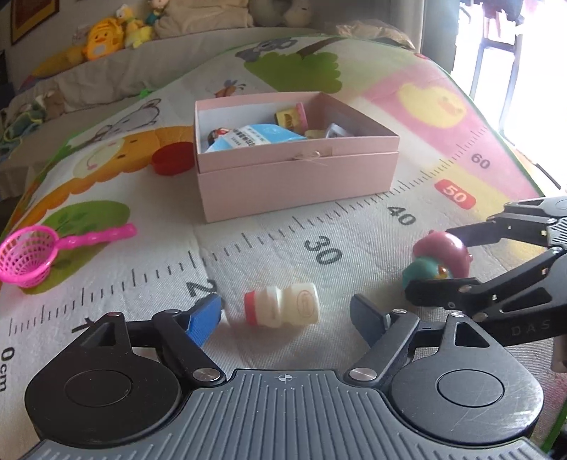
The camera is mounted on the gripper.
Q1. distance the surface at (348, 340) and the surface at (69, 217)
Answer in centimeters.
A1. I'd say 31.9 cm.

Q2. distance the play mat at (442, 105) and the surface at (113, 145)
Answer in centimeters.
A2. I'd say 58.7 cm.

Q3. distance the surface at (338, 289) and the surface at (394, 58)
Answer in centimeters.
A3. I'd say 50.9 cm.

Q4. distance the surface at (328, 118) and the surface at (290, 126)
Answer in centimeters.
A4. I'd say 6.1 cm.

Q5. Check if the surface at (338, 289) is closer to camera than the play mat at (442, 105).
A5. Yep

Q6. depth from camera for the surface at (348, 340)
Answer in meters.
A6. Looks like 0.156 m.

